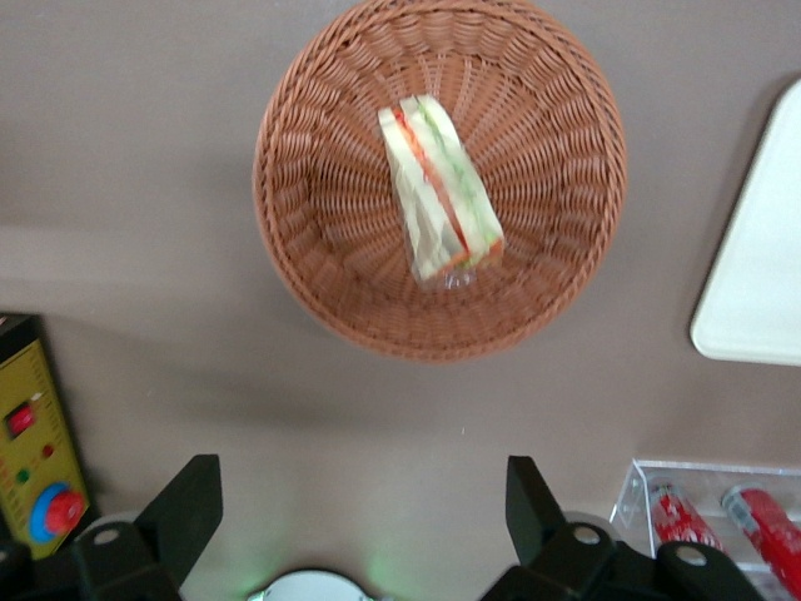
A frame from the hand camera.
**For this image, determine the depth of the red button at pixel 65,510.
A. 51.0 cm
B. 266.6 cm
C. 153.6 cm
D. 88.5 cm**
A.

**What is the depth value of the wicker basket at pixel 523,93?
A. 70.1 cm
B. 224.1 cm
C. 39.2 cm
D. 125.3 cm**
C.

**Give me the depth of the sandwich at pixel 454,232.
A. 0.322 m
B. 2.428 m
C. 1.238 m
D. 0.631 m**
A.

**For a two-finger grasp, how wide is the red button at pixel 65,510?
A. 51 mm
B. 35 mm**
B.

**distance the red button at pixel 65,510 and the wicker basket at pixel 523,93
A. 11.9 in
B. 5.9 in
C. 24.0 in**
C.

